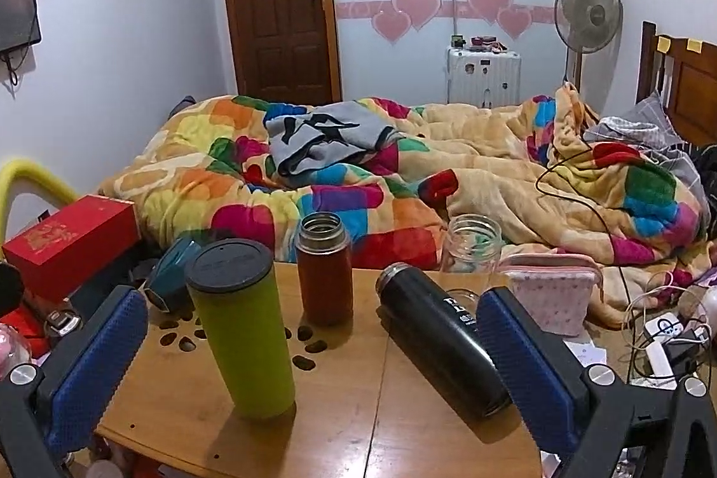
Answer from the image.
If this photo were rotated a quarter turn clockwise, would the pink pouch end up above or below the brown bottle seen at (322, 260)? -> Below
Would the brown bottle seen at (322, 260) need a longer hook than the tall green cup to pull it in to the camera? -> Yes
Sliding the pink pouch straight sideways in the image until it meets the brown bottle seen at (322, 260), which direction would it travel: right or left? -> Left
If this image were split down the middle into two tiles, which tile would lack the tall green cup, right or left? -> Right
